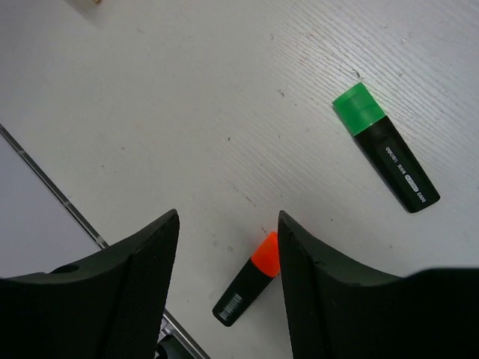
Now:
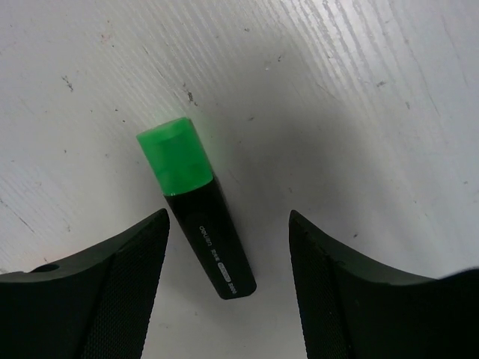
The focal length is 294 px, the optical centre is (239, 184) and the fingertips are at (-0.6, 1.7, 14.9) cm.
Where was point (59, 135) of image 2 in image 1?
[275, 127]
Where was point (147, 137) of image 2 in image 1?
[337, 101]
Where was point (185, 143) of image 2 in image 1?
[363, 96]
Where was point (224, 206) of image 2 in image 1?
[398, 134]
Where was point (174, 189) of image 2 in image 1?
[359, 128]
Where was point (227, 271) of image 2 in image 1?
[413, 181]
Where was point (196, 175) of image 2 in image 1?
[374, 113]
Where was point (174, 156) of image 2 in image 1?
[357, 106]
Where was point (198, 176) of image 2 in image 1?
[376, 114]
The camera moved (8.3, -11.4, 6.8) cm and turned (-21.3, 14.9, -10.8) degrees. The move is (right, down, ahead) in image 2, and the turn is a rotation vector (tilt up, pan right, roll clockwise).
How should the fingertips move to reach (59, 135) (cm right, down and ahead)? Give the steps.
In image 1: (275, 127)
Lens distortion: small
Without the rotation = (275, 127) rotated by (21.3, -14.9, 10.8) degrees = (220, 1)
Disparity in x = 220 - 59 = 161 px
Pixels from centre = 220 - 239 = -19 px
Depth = (focal length × move right - pixels from centre × move ahead) / disparity = (294 × 8.3 - (-19) × 6.8) / 161 = (2440.2 - (-129.2)) / 161 = 2569.4 / 161 = 16.0 cm
Right of the camera = (x - centre x) × depth / focal length = (59 - 239) × 16.0 / 294 = -9.8 cm
Down from the camera = (y - centre y) × depth / focal length = (135 - 184) × 16.0 / 294 = -2.7 cm
Offset = (right, down, depth) - fingertips = (-9.8, -2.7, 16.0) - (-0.6, 1.7, 14.9) = (-9.2, -4.4, 1.1) cm
Between the fingers? no
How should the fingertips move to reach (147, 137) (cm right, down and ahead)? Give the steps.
In image 1: (337, 101)
Lens distortion: small
Without the rotation = (337, 101) rotated by (21.3, -14.9, 10.8) degrees = (293, -10)
Disparity in y = -10 - 137 = -147 px
Pixels from centre = -10 - 184 = -194 px
Depth = (focal length × move down - pixels from centre × move ahead) / disparity = (294 × (-11.4) - (-194) × 6.8) / (-147) = (-3351.6 - (-1319.2)) / (-147) = -2032.4 / (-147) = 13.8 cm
Right of the camera = (x - centre x) × depth / focal length = (147 - 239) × 13.8 / 294 = -4.3 cm
Down from the camera = (y - centre y) × depth / focal length = (137 - 184) × 13.8 / 294 = -2.2 cm
Offset = (right, down, depth) - fingertips = (-4.3, -2.2, 13.8) - (-0.6, 1.7, 14.9) = (-3.7, -3.9, -1.1) cm
Between the fingers? no
